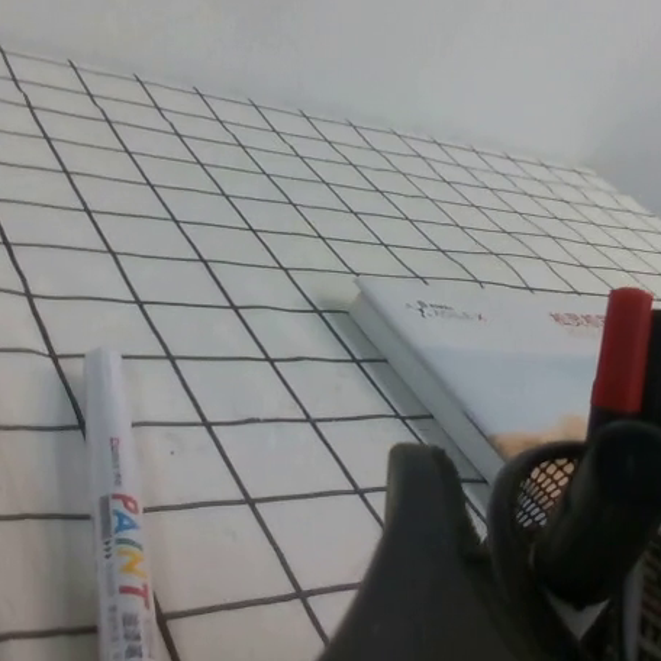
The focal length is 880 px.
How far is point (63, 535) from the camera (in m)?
0.255
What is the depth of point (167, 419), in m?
0.318
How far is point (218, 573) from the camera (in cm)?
26.5
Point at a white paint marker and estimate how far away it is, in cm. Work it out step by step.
Location: (119, 524)
Endpoints: (93, 506), (141, 503)
Apparent size = sqrt((141 - 93)**2 + (506 - 503)**2) = 48 px
Actual size ~ 1.4 cm
Depth = focal length * actual size / apparent size = 880 * 1.4 / 48 = 25.7 cm
